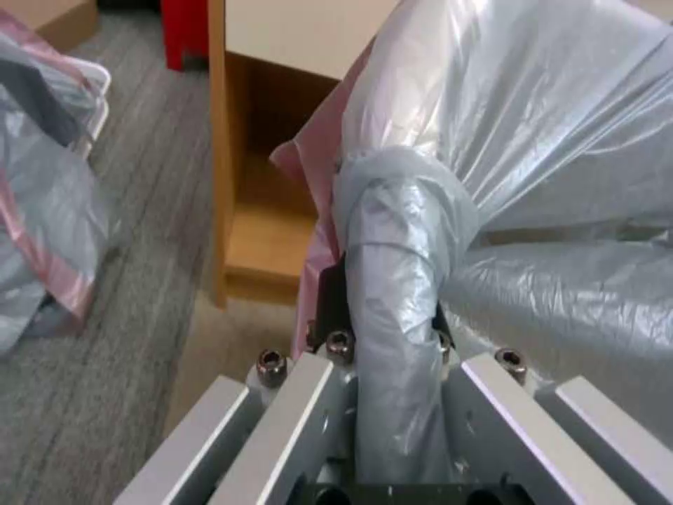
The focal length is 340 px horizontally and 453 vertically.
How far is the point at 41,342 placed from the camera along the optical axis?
1.343 ft

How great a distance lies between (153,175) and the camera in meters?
0.60

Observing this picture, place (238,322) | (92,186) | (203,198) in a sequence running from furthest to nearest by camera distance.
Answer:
(203,198), (238,322), (92,186)

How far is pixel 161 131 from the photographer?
66.7 cm

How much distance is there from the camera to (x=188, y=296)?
491mm

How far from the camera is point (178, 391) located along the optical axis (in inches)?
16.50

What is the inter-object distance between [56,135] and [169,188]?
159 millimetres

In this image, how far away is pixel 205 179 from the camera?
622mm

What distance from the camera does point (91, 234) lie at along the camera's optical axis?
0.40 meters

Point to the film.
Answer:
[399,280]

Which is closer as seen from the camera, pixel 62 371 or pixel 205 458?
pixel 205 458

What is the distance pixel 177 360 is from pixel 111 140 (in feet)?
1.23

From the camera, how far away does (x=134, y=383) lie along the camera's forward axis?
1.357 ft

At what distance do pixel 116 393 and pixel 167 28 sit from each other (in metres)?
0.62

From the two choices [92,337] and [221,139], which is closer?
[221,139]

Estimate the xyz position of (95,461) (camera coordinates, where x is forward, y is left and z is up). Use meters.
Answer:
(0.361, 0.254, -0.165)

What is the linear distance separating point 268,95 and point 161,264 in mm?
299

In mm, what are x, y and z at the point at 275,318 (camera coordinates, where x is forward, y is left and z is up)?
(499, 87, -71)
